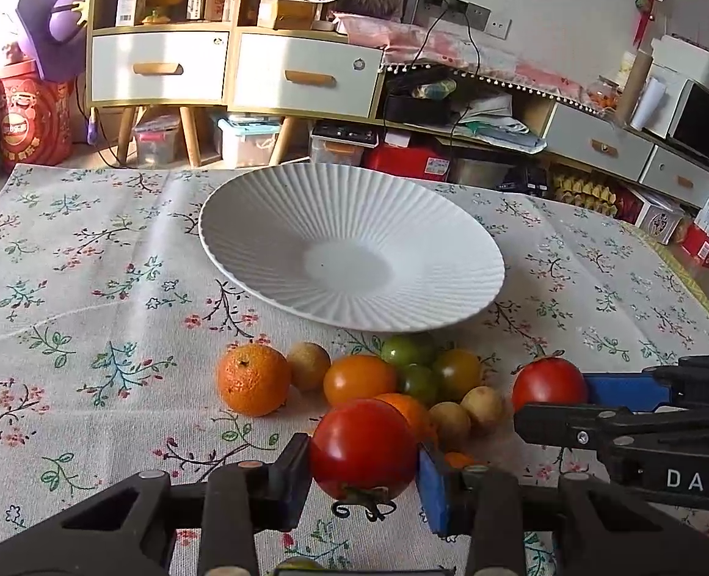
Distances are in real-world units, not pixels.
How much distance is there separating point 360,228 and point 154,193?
19.2 centimetres

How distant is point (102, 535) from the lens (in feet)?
0.199

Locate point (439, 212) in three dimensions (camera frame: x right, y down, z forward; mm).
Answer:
(69, -62, 366)

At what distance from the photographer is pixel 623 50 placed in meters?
1.330

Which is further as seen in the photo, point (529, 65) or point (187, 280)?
point (529, 65)

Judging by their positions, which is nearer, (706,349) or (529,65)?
(706,349)

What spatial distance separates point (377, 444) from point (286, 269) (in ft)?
0.606

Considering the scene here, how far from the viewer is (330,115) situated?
1.149 metres

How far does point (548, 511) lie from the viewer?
8.3cm

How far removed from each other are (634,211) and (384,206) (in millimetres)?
1534

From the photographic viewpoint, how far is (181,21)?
101.7 centimetres

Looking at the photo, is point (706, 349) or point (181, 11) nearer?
point (706, 349)

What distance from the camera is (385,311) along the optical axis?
0.264 meters

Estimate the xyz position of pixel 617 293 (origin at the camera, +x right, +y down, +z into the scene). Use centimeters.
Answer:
(25.4, -0.1, 39.0)

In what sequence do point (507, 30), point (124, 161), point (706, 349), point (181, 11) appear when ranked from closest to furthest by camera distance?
point (706, 349), point (181, 11), point (124, 161), point (507, 30)

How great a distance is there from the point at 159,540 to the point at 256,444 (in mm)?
140

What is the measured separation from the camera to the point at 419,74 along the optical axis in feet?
3.613

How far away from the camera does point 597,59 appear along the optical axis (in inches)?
53.23

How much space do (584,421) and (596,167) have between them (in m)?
1.469

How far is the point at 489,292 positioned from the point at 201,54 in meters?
1.030

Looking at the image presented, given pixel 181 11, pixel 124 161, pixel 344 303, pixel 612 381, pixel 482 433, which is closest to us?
pixel 612 381

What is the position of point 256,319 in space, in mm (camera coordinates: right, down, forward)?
(-60, 19, 274)

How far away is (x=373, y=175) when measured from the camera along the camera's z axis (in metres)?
0.389
